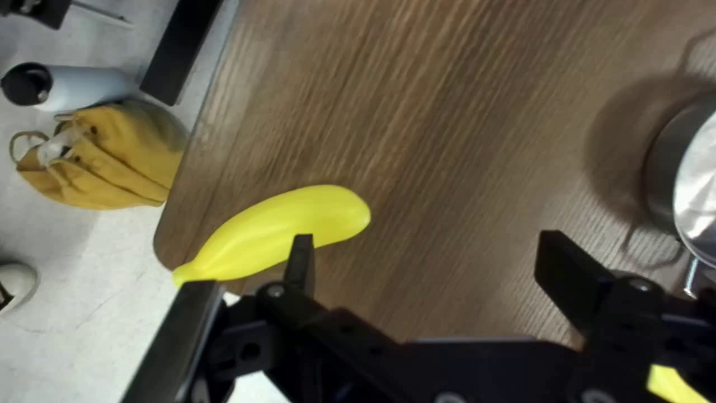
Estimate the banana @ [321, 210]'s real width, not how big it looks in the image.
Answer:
3.0 centimetres
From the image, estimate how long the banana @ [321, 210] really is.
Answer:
9.3 centimetres
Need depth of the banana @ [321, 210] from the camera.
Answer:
19.9 centimetres
